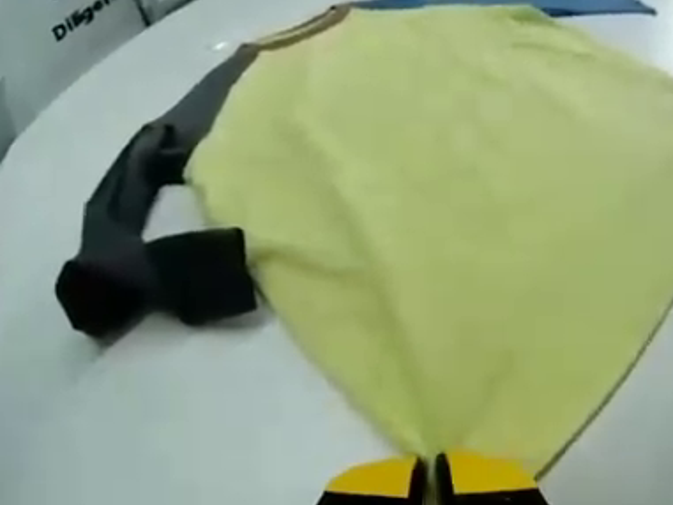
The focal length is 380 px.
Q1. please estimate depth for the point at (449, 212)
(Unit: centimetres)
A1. 16.9 centimetres

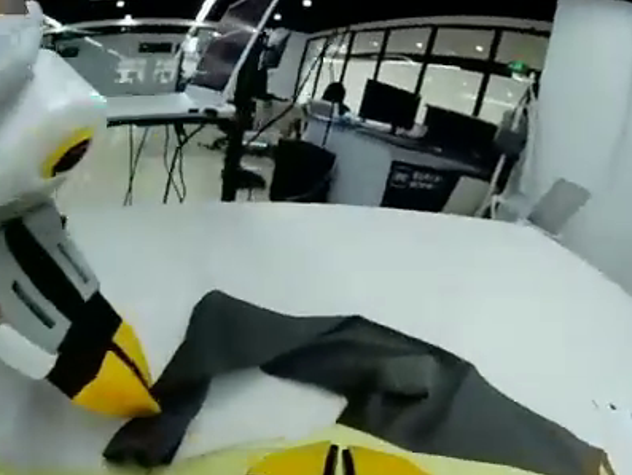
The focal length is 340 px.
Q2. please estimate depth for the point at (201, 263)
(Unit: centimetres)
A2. 31.2 centimetres

